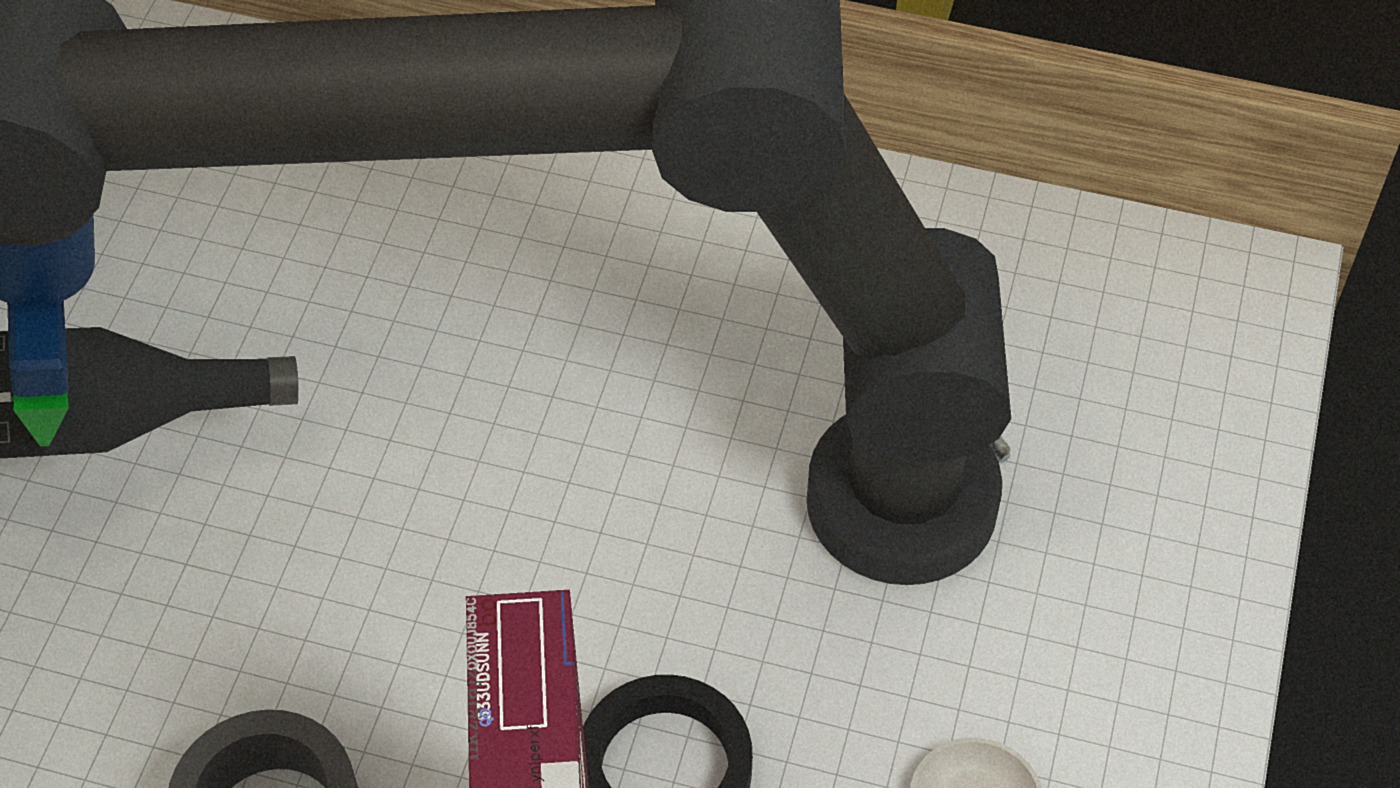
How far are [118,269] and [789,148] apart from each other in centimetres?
65.2

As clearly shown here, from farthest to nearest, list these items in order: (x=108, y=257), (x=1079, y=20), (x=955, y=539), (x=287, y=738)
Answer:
(x=1079, y=20)
(x=108, y=257)
(x=955, y=539)
(x=287, y=738)

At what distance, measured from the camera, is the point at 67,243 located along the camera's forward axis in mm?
1206

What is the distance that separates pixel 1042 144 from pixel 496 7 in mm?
400

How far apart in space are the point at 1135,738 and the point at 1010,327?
31.1cm

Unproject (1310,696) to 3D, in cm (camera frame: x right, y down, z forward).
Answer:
(57.7, 28.6, 213.3)

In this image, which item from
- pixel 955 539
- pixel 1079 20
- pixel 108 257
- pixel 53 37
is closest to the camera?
pixel 53 37

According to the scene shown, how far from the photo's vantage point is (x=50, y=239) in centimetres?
119.1

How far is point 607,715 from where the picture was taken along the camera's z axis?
134.3cm

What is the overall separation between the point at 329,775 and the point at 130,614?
0.200m

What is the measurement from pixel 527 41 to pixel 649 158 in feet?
1.720

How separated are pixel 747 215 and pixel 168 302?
0.405 m

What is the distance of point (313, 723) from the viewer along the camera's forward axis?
131.3 centimetres

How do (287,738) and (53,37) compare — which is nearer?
(53,37)

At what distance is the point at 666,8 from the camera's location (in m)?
1.108

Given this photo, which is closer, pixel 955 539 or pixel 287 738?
pixel 287 738

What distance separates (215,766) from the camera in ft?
4.298

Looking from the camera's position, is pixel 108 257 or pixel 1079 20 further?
pixel 1079 20

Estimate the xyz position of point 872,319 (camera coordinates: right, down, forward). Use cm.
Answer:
(9.4, -4.1, 122.8)

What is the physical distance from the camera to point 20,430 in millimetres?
1319

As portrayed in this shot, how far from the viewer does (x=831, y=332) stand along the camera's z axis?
5.027 feet

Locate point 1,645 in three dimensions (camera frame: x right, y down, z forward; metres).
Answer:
(-0.432, 0.156, 1.396)

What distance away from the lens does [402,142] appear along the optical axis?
111.5 cm
